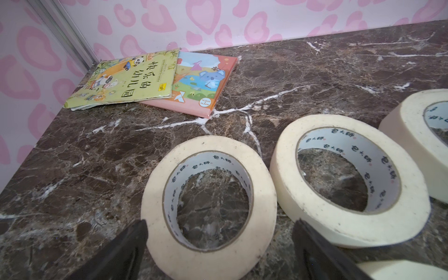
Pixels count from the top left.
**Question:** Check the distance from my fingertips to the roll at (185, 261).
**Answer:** 4.1 cm.

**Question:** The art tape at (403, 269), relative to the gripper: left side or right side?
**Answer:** Right.

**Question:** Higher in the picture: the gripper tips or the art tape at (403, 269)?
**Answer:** The gripper tips.

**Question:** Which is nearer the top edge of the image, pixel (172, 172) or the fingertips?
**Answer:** Pixel (172, 172).

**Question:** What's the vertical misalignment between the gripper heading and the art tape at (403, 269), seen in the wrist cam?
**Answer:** Down: 2.8 cm.

